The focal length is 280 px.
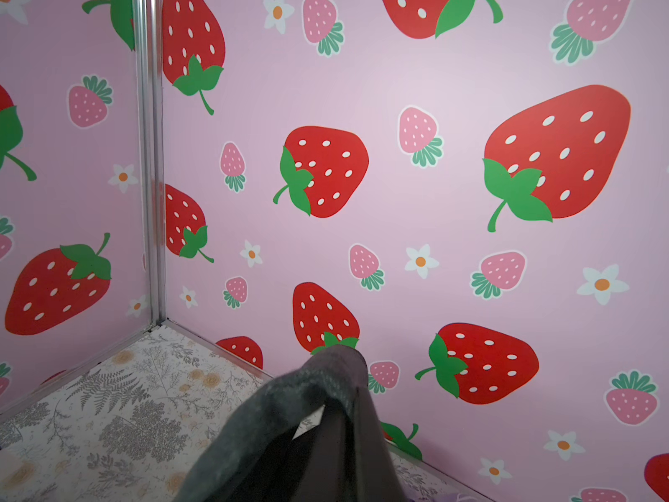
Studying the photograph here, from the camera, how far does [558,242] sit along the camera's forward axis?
425 millimetres

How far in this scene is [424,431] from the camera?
0.621 meters

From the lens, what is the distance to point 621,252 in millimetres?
396

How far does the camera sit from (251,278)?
2.309ft

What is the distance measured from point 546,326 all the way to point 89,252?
0.929m

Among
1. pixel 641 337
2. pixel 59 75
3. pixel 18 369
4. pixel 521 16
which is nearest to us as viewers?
pixel 521 16

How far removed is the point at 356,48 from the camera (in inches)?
18.42

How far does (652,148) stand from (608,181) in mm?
57

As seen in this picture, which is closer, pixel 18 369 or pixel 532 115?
pixel 532 115

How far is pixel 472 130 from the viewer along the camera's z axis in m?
0.431

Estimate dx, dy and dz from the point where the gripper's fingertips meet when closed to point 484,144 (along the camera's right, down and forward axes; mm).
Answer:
(235, -206, 335)

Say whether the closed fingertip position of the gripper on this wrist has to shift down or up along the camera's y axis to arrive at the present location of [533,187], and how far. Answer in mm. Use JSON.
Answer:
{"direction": "up", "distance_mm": 141}

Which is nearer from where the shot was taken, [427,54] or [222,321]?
[427,54]

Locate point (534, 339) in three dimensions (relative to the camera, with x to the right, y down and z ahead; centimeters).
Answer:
(35.4, 14.6, 48.0)

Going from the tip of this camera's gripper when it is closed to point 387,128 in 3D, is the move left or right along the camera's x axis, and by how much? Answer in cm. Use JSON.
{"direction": "right", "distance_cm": 9.0}

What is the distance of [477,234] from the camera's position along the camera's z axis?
47.0cm

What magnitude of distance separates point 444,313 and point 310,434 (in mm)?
488

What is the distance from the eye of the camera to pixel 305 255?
0.623 m

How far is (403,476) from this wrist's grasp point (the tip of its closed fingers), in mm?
654

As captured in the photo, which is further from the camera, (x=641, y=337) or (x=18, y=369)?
(x=18, y=369)

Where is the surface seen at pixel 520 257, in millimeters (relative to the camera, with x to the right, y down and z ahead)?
(312, 10, 453)

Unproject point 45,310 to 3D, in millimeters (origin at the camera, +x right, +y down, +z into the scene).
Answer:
(-589, 113, 613)

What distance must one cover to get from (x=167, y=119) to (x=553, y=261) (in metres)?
0.829

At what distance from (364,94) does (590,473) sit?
2.518 ft

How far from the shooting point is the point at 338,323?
640mm

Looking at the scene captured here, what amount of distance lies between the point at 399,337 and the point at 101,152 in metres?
0.716

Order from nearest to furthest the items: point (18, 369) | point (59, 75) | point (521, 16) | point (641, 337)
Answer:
1. point (521, 16)
2. point (641, 337)
3. point (59, 75)
4. point (18, 369)
